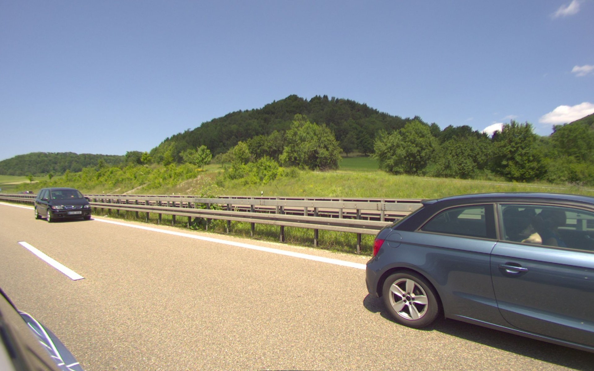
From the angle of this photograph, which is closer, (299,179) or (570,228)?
(570,228)

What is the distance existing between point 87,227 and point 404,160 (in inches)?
2065

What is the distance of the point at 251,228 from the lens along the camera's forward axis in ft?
33.5

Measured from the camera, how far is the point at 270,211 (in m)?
11.2

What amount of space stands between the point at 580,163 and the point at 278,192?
1955 inches

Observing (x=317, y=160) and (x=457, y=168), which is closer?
(x=457, y=168)

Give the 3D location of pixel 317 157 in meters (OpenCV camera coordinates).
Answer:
(5.06, -5.29, 62.82)

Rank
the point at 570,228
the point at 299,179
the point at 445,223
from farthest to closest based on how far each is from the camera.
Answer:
the point at 299,179
the point at 445,223
the point at 570,228

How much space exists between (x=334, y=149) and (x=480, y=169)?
2681cm

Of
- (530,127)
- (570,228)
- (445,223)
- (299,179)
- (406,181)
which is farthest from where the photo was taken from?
(530,127)

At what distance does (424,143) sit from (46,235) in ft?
188

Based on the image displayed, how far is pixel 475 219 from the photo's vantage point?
327 cm

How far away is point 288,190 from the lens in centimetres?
4041

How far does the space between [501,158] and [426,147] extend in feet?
38.9

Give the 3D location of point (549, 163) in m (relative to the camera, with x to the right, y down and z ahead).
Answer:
(42.08, -3.32, 50.53)

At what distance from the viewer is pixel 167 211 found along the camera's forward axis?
13426 mm

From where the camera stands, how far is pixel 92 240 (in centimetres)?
912

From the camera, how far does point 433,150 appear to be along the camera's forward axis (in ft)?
201

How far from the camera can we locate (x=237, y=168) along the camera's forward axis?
2141 inches

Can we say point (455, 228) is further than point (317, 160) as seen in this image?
No

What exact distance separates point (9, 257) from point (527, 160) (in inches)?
2408

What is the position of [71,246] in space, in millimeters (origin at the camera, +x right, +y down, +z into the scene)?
(-5936, 1620, 8313)

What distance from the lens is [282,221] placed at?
28.9 ft
